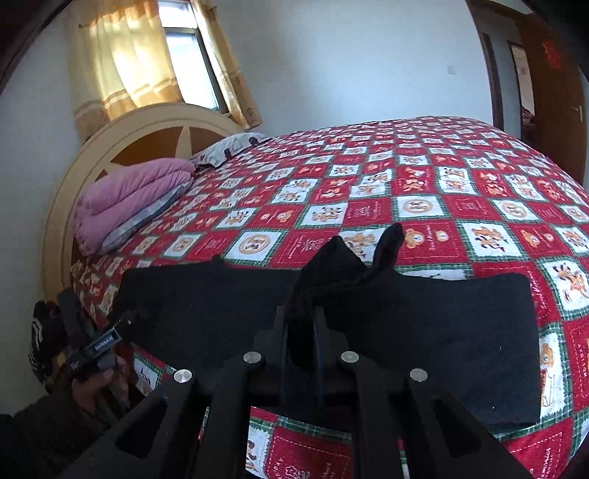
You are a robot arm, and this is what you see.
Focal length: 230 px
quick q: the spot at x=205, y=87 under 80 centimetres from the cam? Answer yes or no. no
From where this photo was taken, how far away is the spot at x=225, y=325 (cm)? About 24.7 centimetres.
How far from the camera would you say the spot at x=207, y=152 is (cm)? That's 110.9 centimetres.
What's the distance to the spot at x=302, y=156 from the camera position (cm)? Around 79.2 centimetres.
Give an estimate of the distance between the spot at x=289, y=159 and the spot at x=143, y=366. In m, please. Around 0.784 metres.
